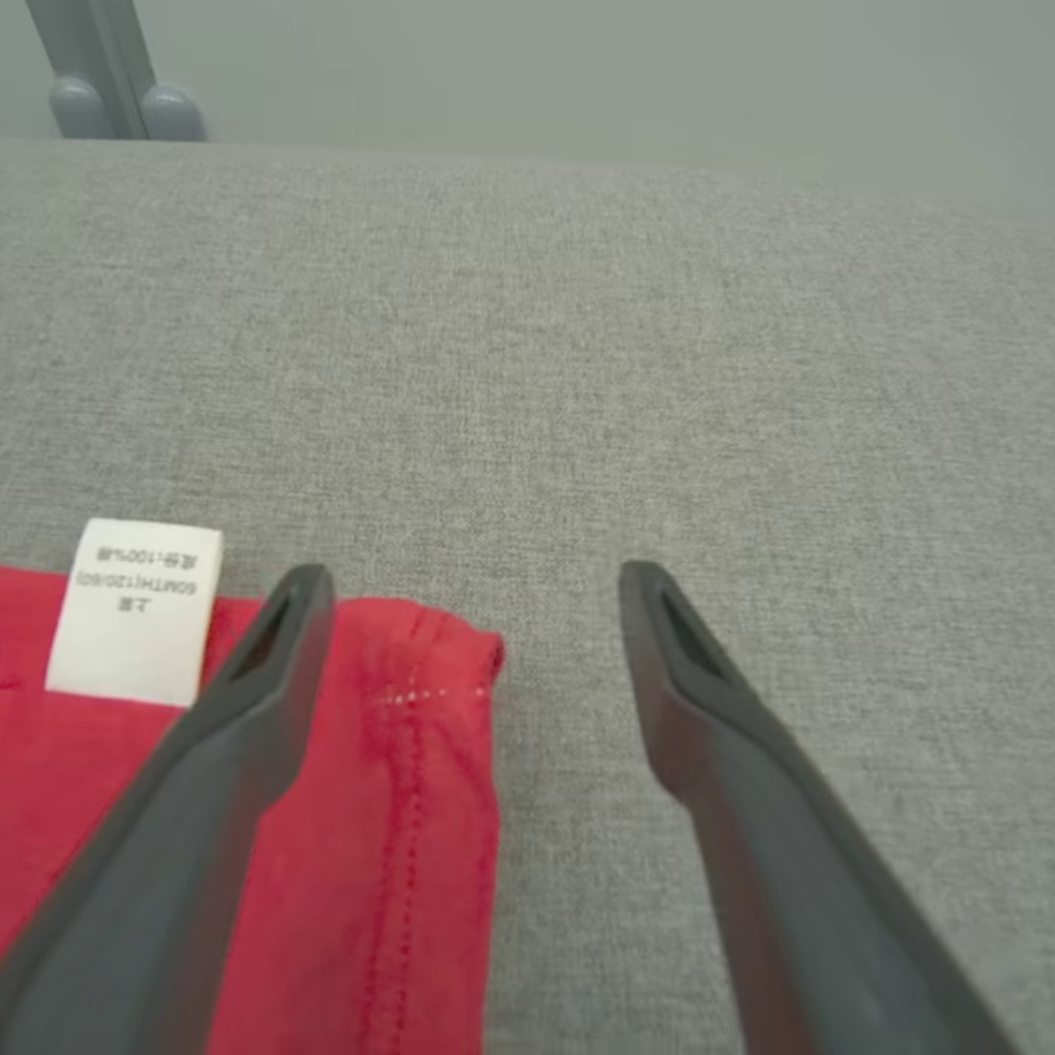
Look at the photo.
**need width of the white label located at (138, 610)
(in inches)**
The white label located at (138, 610): about 1.1in.

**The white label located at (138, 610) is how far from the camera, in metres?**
I'd say 0.131m.

